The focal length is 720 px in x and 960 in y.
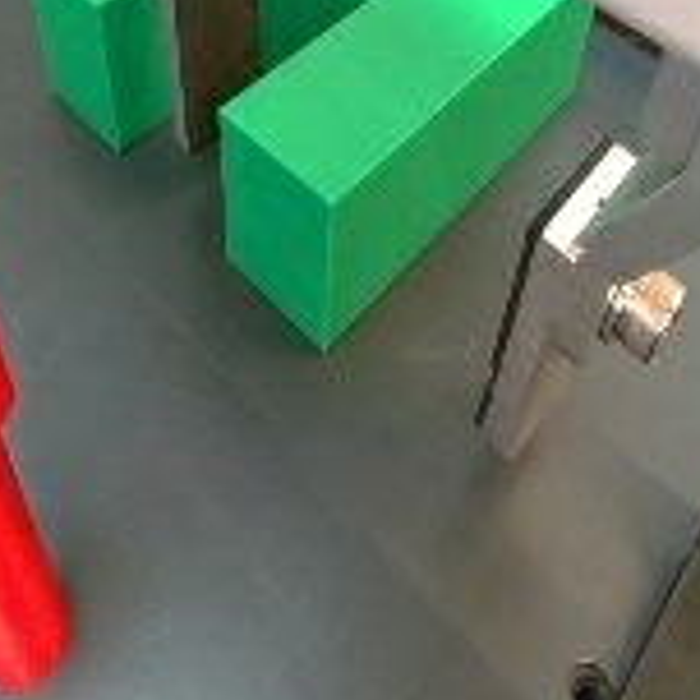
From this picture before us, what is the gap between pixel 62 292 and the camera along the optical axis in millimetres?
153

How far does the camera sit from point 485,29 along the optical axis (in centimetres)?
16.1

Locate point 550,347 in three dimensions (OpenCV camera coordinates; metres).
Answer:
(0.033, 0.000, 0.121)

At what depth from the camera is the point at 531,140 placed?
192 millimetres

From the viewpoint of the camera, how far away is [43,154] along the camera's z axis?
176mm

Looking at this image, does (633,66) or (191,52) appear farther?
(633,66)

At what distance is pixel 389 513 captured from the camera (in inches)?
5.21

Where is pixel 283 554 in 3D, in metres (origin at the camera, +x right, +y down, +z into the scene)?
(-0.012, 0.027, 0.126)

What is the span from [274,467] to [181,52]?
0.233 feet

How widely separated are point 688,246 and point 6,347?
0.125 m

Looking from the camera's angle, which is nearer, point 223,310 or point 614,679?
point 614,679

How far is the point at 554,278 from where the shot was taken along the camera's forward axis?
0.363 ft

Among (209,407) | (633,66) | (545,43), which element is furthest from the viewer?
(633,66)

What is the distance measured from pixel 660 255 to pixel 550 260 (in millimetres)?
16

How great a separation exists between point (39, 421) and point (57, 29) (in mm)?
79

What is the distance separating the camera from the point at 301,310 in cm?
15.0

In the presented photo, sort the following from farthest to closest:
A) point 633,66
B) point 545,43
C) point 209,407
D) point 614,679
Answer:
point 633,66
point 545,43
point 209,407
point 614,679

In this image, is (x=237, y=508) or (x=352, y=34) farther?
(x=352, y=34)

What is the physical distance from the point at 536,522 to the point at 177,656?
0.067 m

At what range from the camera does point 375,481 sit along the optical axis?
0.136 m

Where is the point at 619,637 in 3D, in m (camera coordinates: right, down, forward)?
(0.046, 0.037, 0.124)

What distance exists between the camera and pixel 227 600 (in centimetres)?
12.1
